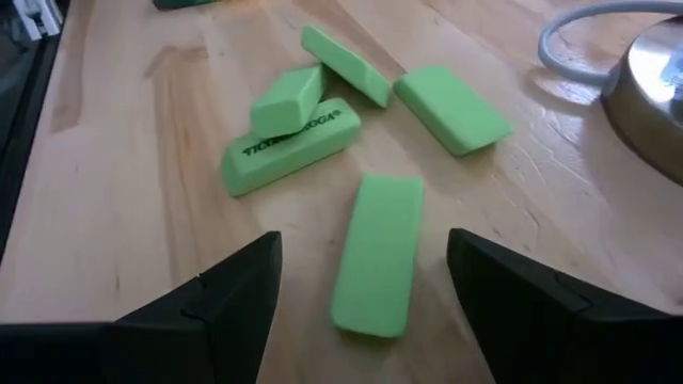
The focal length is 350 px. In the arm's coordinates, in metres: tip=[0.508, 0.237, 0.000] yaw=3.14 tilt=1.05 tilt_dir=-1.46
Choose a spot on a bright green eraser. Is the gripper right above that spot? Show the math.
Bright green eraser: at (337, 58)
Going straight down, the gripper lands at: (373, 247)
Gap right in the picture ≈ -0.009 m
Gap up in the picture ≈ 0.088 m
Picture right, in the arm's axes = (cos(yaw), sin(yaw)) = (cos(3.14), sin(3.14)) = (-1.000, 0.002)
Picture up, in the arm's axes = (-sin(yaw), cos(yaw)) = (-0.002, -1.000)
Move = gap right × picture right + gap up × picture up = -0.009 × (-1.000, 0.002) + 0.088 × (-0.002, -1.000) = (0.009, -0.088) m
Goal = tip + move = (0.508, 0.237) + (0.009, -0.088) = (0.517, 0.149) m
Distance to move = √(0.009² + (-0.088)²) = 0.088 m
Lined up (within 0.02 m)? 0.088 ≥ 0.02, so no
